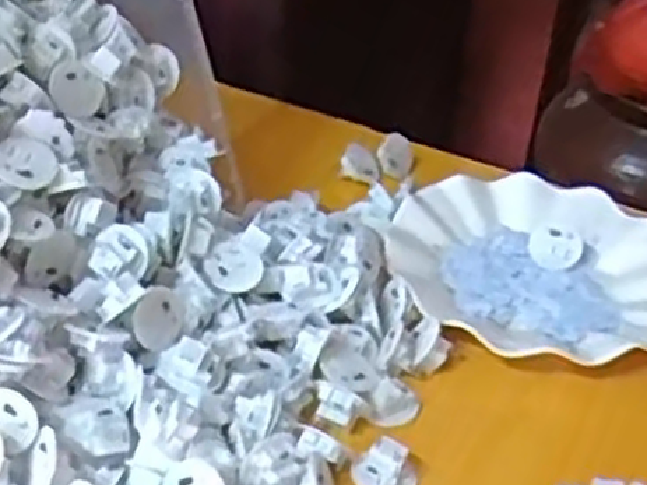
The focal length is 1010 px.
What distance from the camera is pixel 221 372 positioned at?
0.519 m

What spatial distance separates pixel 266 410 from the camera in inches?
19.76

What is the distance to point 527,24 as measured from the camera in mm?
1314

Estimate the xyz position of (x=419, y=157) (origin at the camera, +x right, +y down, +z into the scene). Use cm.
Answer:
(7.3, -6.5, 77.1)

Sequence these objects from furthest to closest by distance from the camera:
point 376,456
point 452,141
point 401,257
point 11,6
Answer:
point 452,141 → point 401,257 → point 11,6 → point 376,456

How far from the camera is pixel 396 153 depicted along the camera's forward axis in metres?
0.754

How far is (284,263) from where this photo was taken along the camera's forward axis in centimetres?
58.7

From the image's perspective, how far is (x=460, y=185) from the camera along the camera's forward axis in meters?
0.699

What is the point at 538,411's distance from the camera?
0.580 meters

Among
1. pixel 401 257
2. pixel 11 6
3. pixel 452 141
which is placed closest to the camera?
pixel 11 6

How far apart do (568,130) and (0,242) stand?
937mm

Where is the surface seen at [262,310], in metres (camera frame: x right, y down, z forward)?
(-0.034, 0.038, 0.558)

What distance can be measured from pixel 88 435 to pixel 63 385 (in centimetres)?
2.8

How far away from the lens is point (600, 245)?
67.7 centimetres

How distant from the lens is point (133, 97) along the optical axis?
59.3 centimetres

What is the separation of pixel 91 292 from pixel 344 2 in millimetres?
918

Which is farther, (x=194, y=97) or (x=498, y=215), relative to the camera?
(x=498, y=215)

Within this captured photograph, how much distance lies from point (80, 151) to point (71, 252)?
0.056 m

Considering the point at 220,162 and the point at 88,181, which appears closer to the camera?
the point at 88,181

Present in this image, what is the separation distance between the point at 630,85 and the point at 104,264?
0.857 m

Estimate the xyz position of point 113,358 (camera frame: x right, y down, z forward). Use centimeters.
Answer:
(-10.5, 5.8, 50.0)

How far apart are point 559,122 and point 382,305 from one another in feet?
2.527

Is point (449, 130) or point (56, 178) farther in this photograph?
point (449, 130)
